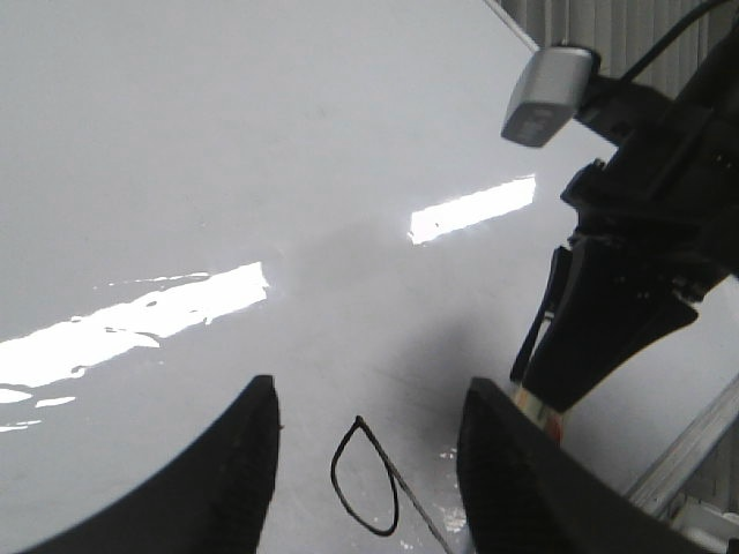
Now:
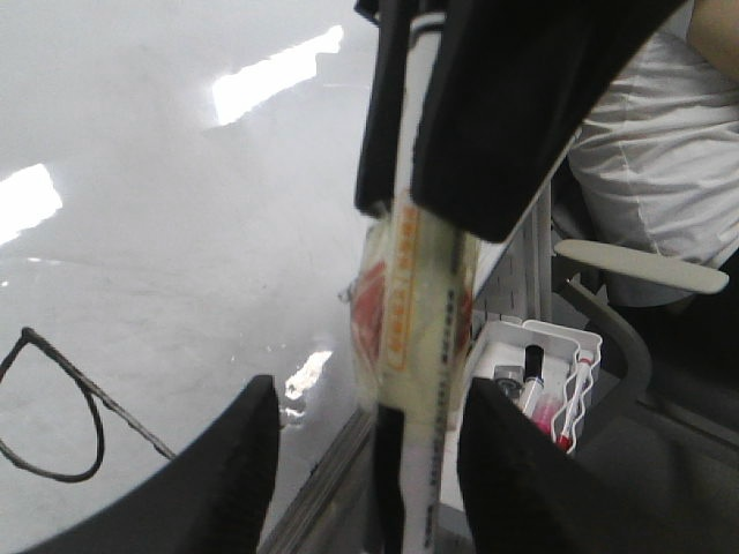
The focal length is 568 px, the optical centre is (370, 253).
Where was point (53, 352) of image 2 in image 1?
[372, 438]
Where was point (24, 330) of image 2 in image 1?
[357, 417]
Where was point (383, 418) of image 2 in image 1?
moved
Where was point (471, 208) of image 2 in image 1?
moved
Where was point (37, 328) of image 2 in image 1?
[365, 417]
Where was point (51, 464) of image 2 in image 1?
[367, 518]
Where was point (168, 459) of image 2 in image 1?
[436, 540]
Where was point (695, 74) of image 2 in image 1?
out of view
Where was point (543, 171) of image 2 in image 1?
moved
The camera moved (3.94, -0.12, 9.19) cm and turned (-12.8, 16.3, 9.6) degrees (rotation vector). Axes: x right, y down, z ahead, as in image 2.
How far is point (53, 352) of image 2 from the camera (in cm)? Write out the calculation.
Same point in image 1: (372, 438)
Lens distortion: small
With the camera's turn undone = (372, 438) rotated by (12.8, -16.3, -9.6) degrees = (231, 319)
Disparity in x = 231 - 53 = 178 px
Pixels from centre = 231 - 370 = -139 px
Depth = (focal length · move right - pixels from centre · move ahead) / disparity = (568 · 3.94 - (-139) · 9.19) / 178 = (2237.92 - (-1277.41)) / 178 = 3515.33 / 178 = 19.7 cm
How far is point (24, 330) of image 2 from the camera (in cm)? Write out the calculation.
Same point in image 1: (357, 417)
Lens distortion: small
With the camera's turn undone = (357, 417) rotated by (12.8, -16.3, -9.6) degrees = (211, 303)
Disparity in x = 211 - 24 = 187 px
Pixels from centre = 211 - 370 = -159 px
Depth = (focal length · move right - pixels from centre · move ahead) / disparity = (568 · 3.94 - (-159) · 9.19) / 187 = (2237.92 - (-1461.21)) / 187 = 3699.13 / 187 = 19.8 cm
